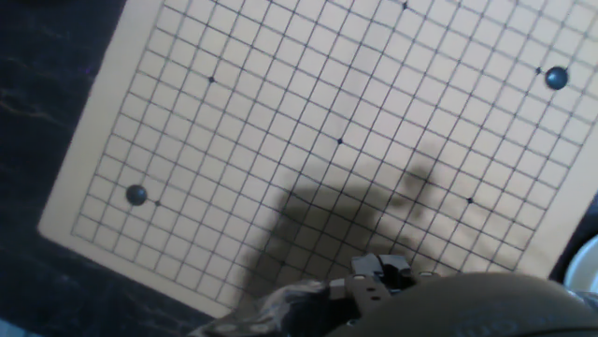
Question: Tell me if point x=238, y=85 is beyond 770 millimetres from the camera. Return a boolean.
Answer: False

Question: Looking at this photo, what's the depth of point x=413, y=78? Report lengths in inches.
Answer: 16.0 inches

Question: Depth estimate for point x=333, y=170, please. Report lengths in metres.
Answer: 0.421 metres

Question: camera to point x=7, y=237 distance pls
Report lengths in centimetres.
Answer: 44.6 centimetres

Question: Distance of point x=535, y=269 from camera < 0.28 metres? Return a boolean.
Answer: False

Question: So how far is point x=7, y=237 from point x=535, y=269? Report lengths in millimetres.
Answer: 545 millimetres

